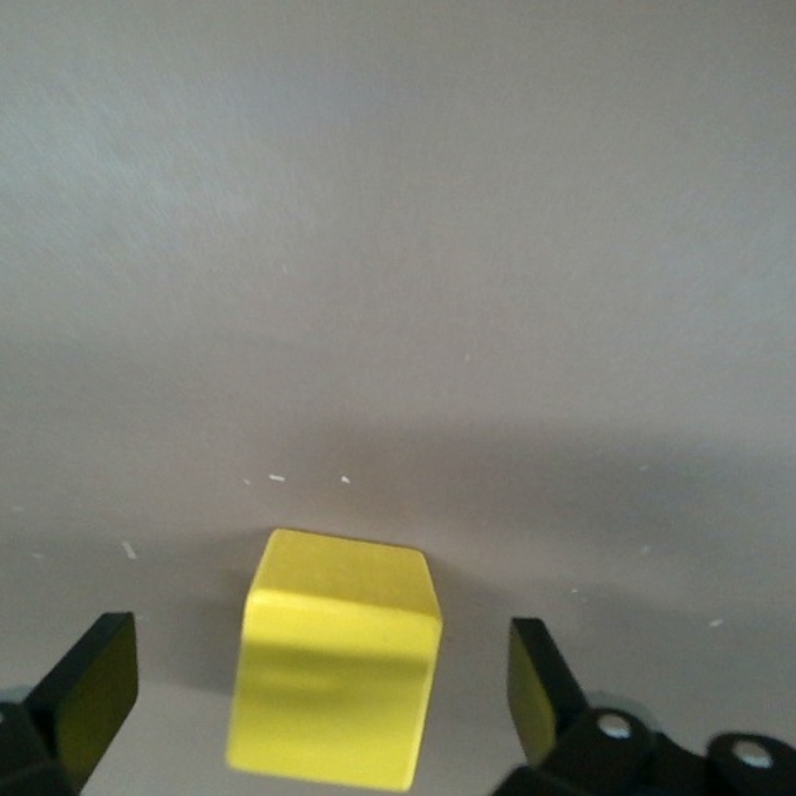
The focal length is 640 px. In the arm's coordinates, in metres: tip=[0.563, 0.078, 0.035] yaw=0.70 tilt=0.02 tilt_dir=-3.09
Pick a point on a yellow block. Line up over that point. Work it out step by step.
Yellow block: at (342, 612)
Spot straight below the gripper: (328, 634)
Error right in the image ≈ 0.004 m
Error up in the image ≈ 0.007 m
Image right, in the arm's axes = (cos(yaw), sin(yaw)) = (cos(0.70), sin(0.70)) = (0.765, 0.644)
Image up, in the arm's axes = (-sin(yaw), cos(yaw)) = (-0.644, 0.765)
Move = error right × image right + error up × image up = 0.004 × (0.765, 0.644) + 0.007 × (-0.644, 0.765) = (-0.001, 0.008) m
Target = tip + move = (0.563, 0.078) + (-0.001, 0.008) = (0.562, 0.086) m
Distance to move = √((-0.001)² + 0.008²) = 0.008 m
Already lined up (within 0.02 m)? 0.008 < 0.02, so yes
